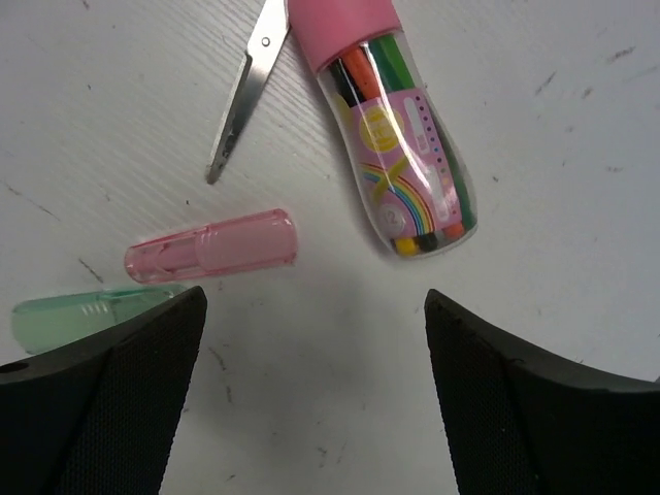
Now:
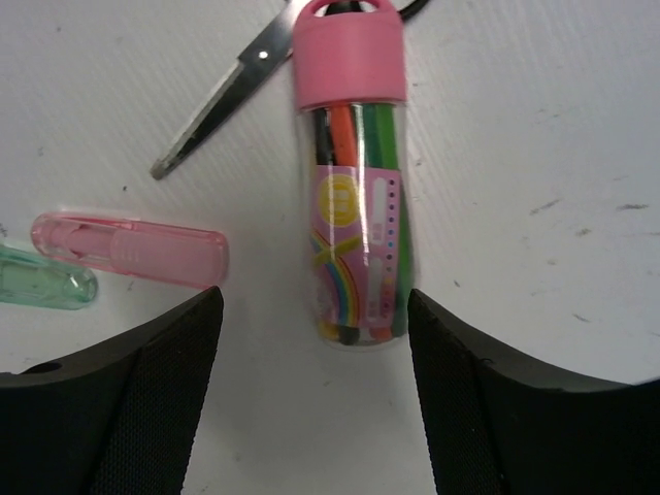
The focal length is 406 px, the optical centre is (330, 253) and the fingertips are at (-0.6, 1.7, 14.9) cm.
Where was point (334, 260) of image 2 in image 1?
[394, 182]
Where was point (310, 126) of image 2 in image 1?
[330, 80]
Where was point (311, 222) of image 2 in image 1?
[360, 161]
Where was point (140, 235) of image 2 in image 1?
[217, 233]
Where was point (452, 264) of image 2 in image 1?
[485, 163]
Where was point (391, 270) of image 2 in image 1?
[445, 171]
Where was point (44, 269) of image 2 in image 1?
[146, 295]
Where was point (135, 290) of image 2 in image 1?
[225, 287]
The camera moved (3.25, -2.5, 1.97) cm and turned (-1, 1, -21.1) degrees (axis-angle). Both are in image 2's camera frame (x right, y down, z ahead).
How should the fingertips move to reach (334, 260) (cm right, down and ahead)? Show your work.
In image 1: (394, 182)
Lens distortion: small
Corrected for the turn = (394, 182) rotated by (1, -1, 21.1) degrees = (410, 202)
Shift in x = 410 - 334 = 76 px
Pixels from centre = 410 - 330 = 80 px
Depth = (focal length × move right - pixels from centre × move ahead) / shift = (406 × 3.25 - 80 × 1.97) / 76 = (1319.5 - 157.6) / 76 = 1161.9 / 76 = 15.3 cm
Right of the camera = (x - centre x) × depth / focal length = (334 - 330) × 15.3 / 406 = 0.2 cm
Down from the camera = (y - centre y) × depth / focal length = (260 - 253) × 15.3 / 406 = 0.3 cm
From the fingertips = (right, down, depth) - fingertips = (0.2, 0.3, 15.3) - (-0.6, 1.7, 14.9) = (0.8, -1.4, 0.4) cm
Between the fingers? maybe
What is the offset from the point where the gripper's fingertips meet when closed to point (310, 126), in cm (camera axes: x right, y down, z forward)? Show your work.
In image 1: (330, 80)
Lens distortion: small
Corrected for the turn = (330, 80) rotated by (1, -1, 21.1) degrees = (387, 82)
Shift in x = 387 - 310 = 77 px
Pixels from centre = 387 - 330 = 57 px
Depth = (focal length × move right - pixels from centre × move ahead) / shift = (406 × 3.25 - 57 × 1.97) / 77 = (1319.5 - 112.29) / 77 = 1207.21 / 77 = 15.7 cm
Right of the camera = (x - centre x) × depth / focal length = (310 - 330) × 15.7 / 406 = -0.8 cm
Down from the camera = (y - centre y) × depth / focal length = (126 - 253) × 15.7 / 406 = -4.9 cm
From the fingertips = (right, down, depth) - fingertips = (-0.8, -4.9, 15.7) - (-0.6, 1.7, 14.9) = (-0.2, -6.6, 0.8) cm
Between the fingers? no
